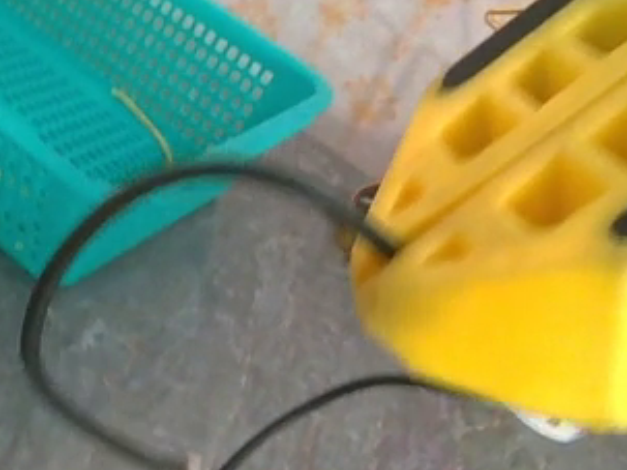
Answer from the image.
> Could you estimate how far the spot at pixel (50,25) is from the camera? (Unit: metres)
0.636 metres
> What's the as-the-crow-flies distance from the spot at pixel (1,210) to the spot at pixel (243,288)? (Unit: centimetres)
17.2 centimetres
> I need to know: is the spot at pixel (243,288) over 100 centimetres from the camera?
no
